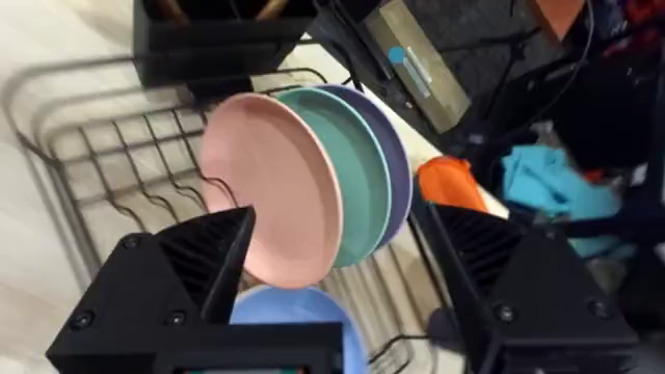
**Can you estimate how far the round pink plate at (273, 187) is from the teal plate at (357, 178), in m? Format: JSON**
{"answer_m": 0.08}

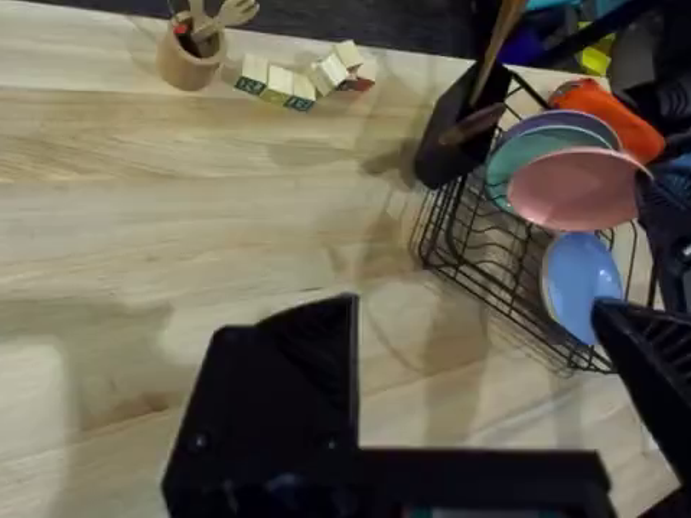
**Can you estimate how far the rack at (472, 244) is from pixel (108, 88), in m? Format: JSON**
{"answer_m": 0.49}

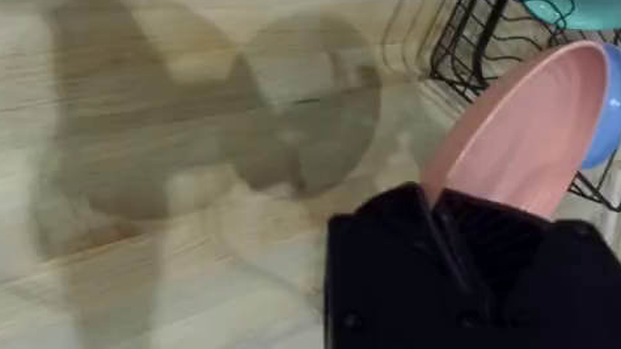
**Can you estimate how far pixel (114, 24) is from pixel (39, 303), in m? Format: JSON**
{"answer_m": 0.23}

